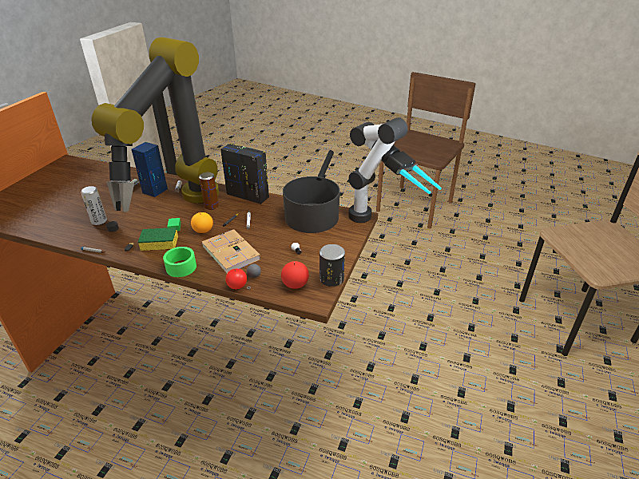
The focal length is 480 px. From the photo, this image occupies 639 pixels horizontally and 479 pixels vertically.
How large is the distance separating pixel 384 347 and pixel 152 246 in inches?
49.79

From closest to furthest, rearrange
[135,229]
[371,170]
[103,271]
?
[371,170] → [135,229] → [103,271]

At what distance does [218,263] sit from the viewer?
153.2cm

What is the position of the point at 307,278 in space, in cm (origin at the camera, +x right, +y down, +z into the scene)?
(-3.4, 11.4, 141.7)

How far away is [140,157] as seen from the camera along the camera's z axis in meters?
1.782

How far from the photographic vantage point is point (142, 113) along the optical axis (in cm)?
154.1

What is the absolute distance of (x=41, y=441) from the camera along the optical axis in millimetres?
1961

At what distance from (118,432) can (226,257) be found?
102.7 centimetres

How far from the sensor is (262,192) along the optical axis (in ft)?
5.930

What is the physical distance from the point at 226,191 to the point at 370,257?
1.284 metres

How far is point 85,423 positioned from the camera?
79.84 inches

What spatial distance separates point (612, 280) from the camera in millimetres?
2046

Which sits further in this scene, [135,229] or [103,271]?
[103,271]

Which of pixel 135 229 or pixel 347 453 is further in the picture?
pixel 347 453

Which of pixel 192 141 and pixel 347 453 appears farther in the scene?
pixel 347 453

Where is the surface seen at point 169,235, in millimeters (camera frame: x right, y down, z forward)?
(-496, -15, 1598)

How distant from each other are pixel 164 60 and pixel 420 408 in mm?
1683

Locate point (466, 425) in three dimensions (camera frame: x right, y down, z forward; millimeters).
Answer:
(610, 777, 2007)

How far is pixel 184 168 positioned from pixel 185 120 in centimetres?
18.9

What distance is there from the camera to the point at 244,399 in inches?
83.39

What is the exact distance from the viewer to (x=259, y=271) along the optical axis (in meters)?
1.458

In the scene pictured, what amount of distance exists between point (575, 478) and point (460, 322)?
85.2 centimetres

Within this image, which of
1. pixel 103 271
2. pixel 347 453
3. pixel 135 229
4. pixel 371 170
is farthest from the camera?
pixel 103 271
